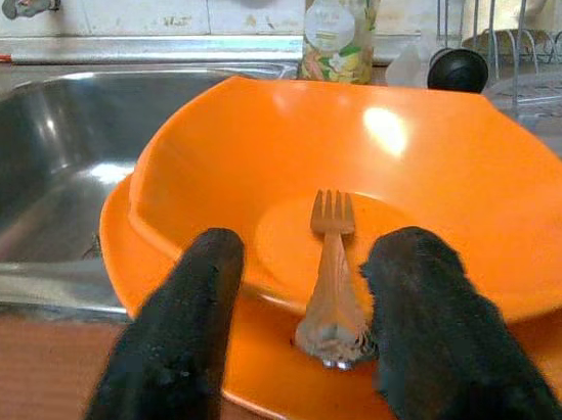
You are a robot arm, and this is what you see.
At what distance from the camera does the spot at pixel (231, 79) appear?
Around 0.251 meters.
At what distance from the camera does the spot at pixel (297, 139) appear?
Around 0.256 meters.
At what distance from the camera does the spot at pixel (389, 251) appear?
Around 0.092 meters.
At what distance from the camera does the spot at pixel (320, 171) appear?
Around 0.256 meters.
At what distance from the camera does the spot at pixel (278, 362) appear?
Around 0.156 meters.
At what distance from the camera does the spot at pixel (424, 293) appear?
Around 0.074 meters.
